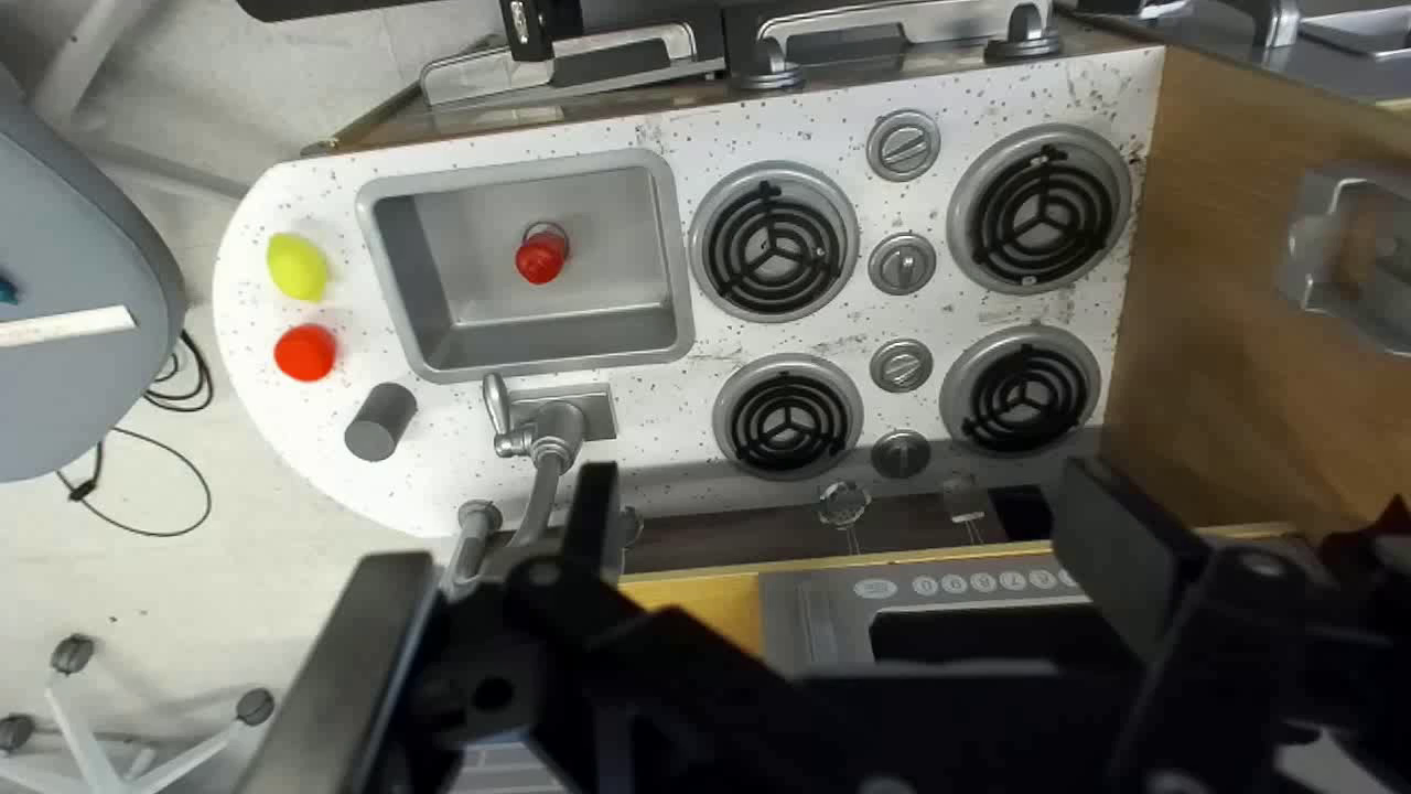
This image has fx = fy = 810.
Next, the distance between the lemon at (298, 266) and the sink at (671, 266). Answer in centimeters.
about 29 cm
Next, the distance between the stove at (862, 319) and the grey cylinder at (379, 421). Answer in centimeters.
about 40 cm
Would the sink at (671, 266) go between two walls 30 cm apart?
yes
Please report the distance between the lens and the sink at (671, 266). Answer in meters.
about 0.65 m
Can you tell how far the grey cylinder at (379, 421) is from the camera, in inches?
about 26 in
